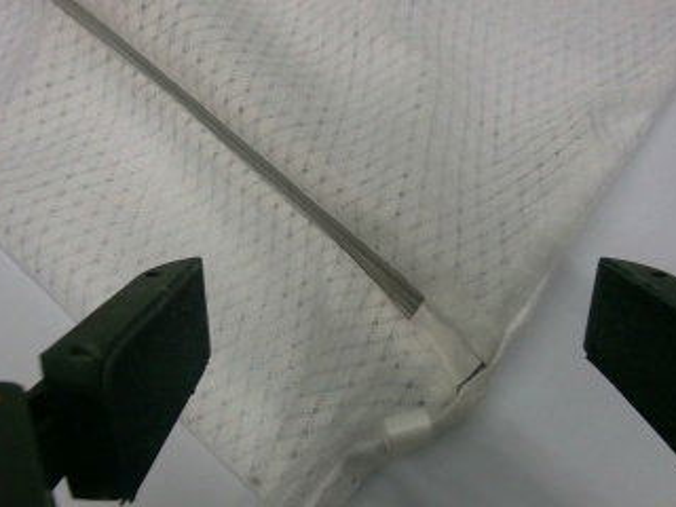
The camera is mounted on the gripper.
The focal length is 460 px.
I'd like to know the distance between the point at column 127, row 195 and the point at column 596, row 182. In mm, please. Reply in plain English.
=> Approximately 168 mm.
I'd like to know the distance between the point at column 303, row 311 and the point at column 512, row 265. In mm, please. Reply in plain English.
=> Approximately 72 mm.
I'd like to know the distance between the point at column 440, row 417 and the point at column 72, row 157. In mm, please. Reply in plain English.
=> Approximately 157 mm.
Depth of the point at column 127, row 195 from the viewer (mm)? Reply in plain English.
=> I'd say 166 mm.
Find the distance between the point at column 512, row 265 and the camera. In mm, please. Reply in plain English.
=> Depth: 152 mm.
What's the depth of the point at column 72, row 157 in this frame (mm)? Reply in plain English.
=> That's 170 mm.
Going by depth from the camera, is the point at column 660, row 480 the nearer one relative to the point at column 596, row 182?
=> yes
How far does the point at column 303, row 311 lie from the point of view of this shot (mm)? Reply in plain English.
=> I'd say 152 mm.
